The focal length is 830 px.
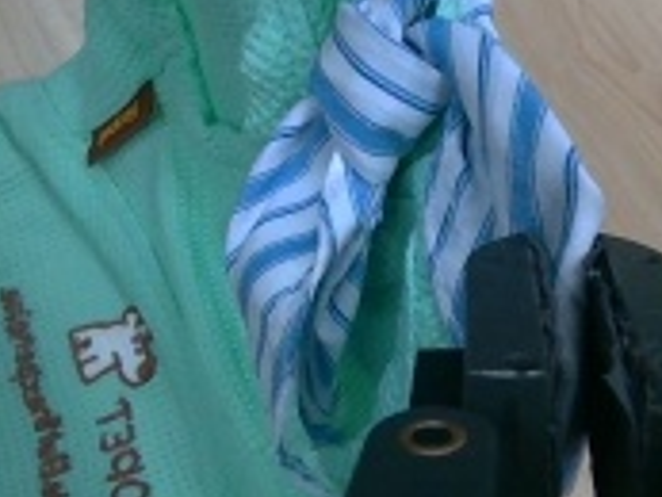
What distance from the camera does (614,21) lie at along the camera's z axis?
304 millimetres

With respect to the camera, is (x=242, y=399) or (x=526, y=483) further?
(x=242, y=399)

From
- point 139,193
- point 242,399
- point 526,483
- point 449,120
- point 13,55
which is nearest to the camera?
point 526,483

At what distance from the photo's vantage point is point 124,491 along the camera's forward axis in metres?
0.233

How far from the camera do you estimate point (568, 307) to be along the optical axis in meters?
0.084

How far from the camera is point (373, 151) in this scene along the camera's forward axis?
0.340ft

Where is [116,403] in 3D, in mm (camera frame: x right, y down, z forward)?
(-56, 42, 240)

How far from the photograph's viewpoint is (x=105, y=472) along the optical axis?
234 millimetres

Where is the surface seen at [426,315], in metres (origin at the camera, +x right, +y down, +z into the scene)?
(0.012, 0.008, 0.104)

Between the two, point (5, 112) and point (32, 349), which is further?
point (5, 112)

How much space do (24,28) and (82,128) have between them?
0.043 meters

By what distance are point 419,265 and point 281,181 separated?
2.3cm

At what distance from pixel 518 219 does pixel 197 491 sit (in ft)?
0.558

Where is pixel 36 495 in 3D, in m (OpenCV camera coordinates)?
(-0.074, 0.064, 0.232)

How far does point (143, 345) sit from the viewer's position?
24.5 centimetres

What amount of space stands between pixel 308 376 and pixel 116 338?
0.470 ft

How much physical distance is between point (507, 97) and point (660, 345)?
3.3 cm

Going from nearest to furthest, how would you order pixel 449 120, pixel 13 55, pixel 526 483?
1. pixel 526 483
2. pixel 449 120
3. pixel 13 55

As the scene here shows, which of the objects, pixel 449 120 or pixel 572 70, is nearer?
pixel 449 120

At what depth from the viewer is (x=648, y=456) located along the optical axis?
6.8 cm

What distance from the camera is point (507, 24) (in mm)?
299

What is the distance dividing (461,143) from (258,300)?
0.033 metres

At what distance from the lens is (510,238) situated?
0.283 ft
